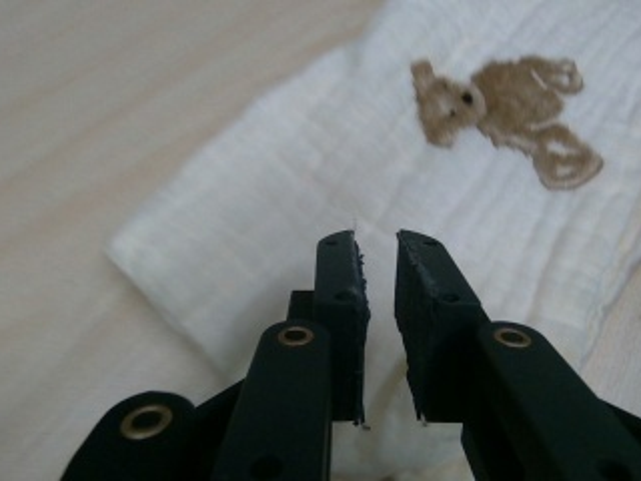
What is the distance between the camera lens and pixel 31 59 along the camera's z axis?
0.612ft

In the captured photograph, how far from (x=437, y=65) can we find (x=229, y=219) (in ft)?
0.368

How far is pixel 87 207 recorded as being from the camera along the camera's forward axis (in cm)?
15.2

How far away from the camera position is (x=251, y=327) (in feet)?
0.434

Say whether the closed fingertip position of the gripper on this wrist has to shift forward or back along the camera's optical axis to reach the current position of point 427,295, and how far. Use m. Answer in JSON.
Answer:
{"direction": "back", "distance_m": 0.035}

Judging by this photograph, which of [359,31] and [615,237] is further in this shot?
[359,31]

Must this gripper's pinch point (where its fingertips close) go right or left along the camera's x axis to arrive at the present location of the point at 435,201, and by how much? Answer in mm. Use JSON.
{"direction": "right", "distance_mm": 27}

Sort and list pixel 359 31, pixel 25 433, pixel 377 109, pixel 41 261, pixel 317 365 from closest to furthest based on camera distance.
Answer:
pixel 317 365 → pixel 25 433 → pixel 41 261 → pixel 377 109 → pixel 359 31

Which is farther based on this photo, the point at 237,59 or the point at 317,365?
the point at 237,59

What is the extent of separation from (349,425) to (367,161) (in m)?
0.091

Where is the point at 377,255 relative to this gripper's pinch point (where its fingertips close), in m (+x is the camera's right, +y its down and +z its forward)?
(0.005, -0.003, 0.030)

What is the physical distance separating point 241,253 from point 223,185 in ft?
0.093

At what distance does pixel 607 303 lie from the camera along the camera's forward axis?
0.135 metres

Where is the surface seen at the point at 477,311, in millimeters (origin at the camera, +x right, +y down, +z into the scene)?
(27, 12, 75)

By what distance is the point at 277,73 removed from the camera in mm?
183

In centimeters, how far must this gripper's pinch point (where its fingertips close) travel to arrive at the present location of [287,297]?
3.6

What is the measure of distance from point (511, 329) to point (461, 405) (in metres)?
0.017

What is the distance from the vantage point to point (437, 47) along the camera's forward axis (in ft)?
0.626

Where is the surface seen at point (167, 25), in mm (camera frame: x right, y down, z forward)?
(-69, -97, 197)

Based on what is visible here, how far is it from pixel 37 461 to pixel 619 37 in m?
0.274

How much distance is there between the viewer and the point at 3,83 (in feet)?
0.589

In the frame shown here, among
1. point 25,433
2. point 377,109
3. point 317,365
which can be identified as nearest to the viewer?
point 317,365

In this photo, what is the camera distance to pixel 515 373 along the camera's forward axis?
0.061m

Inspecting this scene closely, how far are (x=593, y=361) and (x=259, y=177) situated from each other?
124 mm

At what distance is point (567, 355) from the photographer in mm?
128

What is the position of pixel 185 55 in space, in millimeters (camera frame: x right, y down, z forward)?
(-58, -79, 188)

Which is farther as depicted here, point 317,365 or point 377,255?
point 377,255
